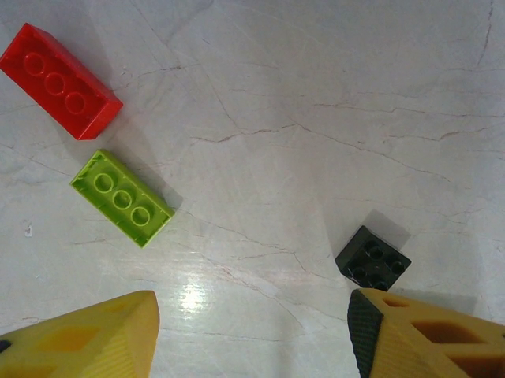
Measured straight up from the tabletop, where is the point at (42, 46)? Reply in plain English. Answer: Its height is 2.0 centimeters.
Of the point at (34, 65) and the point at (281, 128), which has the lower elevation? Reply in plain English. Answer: It's the point at (281, 128).
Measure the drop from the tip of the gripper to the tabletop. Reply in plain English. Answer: The tips are 11.8 centimeters up.
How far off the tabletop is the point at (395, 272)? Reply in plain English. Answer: It's 2.2 centimeters up.
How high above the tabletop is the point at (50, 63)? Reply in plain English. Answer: Its height is 2.1 centimeters.
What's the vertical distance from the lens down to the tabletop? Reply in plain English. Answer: It's 20.3 centimeters up.
